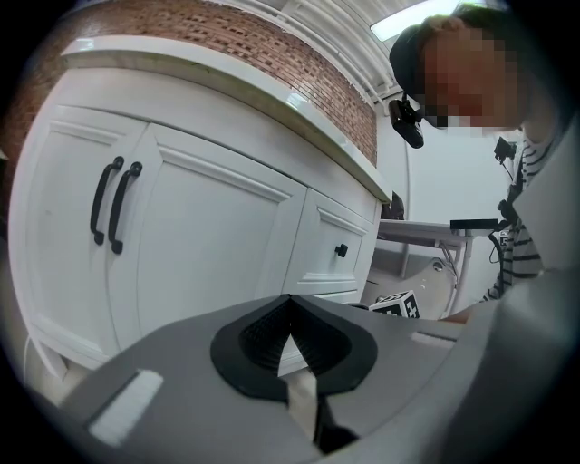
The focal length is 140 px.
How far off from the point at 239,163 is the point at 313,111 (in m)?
0.170

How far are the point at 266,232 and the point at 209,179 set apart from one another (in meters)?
0.120

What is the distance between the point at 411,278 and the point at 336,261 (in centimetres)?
57.2

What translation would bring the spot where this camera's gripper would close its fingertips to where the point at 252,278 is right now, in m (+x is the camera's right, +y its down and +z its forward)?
(-0.072, 0.028, 0.110)

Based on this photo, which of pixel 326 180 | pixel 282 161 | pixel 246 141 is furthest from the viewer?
pixel 326 180

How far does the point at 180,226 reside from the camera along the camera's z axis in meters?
0.158

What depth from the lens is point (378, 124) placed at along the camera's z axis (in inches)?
55.00

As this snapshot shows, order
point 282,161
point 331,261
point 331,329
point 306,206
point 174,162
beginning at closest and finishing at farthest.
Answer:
1. point 331,329
2. point 174,162
3. point 282,161
4. point 306,206
5. point 331,261

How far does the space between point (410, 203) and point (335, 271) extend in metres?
1.250

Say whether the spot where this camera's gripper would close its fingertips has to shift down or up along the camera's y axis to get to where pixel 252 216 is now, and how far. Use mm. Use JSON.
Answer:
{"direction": "up", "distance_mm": 77}

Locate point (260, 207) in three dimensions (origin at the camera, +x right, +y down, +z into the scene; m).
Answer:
(-0.048, -0.038, 0.218)

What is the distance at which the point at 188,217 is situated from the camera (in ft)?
0.536

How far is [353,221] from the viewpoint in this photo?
0.347 metres

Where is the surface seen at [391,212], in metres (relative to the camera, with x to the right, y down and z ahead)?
(0.674, -0.122, 0.791)

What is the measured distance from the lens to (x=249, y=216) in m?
0.210

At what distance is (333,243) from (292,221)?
0.133 meters

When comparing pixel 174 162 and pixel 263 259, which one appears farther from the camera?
pixel 263 259

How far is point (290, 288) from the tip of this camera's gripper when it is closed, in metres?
0.163

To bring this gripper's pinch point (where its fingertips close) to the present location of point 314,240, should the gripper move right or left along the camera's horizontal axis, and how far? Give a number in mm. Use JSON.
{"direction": "right", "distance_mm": 41}

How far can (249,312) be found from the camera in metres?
0.076

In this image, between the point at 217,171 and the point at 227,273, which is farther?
the point at 227,273

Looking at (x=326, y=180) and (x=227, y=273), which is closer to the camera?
(x=227, y=273)

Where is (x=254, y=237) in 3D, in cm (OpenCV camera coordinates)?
(-5.8, 1.2, 21.7)

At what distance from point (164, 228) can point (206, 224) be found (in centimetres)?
5.9

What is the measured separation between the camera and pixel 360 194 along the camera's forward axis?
0.361 metres

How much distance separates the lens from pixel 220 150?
0.567ft

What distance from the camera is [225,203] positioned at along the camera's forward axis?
0.189 meters
